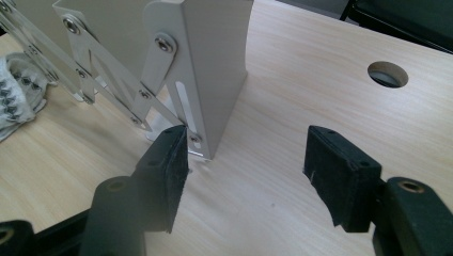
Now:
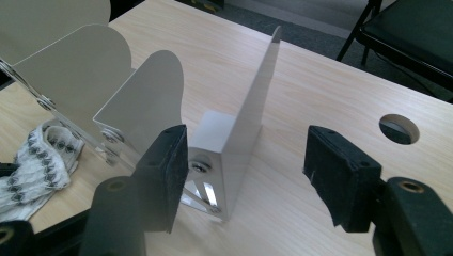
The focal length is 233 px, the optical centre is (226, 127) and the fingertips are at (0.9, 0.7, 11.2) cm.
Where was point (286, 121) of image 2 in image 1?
[273, 69]
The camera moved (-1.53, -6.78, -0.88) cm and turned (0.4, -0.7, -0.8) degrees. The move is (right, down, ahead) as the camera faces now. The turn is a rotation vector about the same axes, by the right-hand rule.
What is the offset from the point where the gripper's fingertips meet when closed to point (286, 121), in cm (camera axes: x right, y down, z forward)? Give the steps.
Same point in image 1: (273, 69)
Lens distortion: small
With the camera's turn undone = (273, 69) rotated by (-0.4, 0.7, 0.8) degrees = (277, 71)
Parallax in y = 71 - 121 = -50 px
Pixels from centre = 71 - 127 = -56 px
Depth = (focal length · move down - pixels from centre · move ahead) / parallax = (233 · (-6.78) - (-56) · (-0.88)) / (-50) = (-1579.74 - 49.28) / (-50) = -1629.02 / (-50) = 32.6 cm
Right of the camera = (x - centre x) · depth / focal length = (286 - 226) · 32.6 / 233 = 8.4 cm
Down from the camera = (y - centre y) · depth / focal length = (121 - 127) · 32.6 / 233 = -0.8 cm
Offset = (right, down, depth) - fingertips = (8.4, -0.8, 32.6) - (0.9, 0.7, 11.2) = (7.5, -1.5, 21.4) cm
Between the fingers? no
